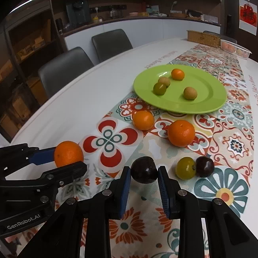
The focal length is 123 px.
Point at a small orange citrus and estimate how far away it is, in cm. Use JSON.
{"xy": [177, 74], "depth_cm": 27.0}
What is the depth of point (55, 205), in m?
0.13
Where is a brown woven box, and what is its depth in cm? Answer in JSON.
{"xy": [203, 39], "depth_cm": 61.6}
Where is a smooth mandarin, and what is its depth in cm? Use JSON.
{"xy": [143, 120], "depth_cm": 18.6}
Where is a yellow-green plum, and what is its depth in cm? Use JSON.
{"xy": [185, 168], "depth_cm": 13.6}
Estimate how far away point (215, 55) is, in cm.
45.9
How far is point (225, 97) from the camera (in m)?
0.21
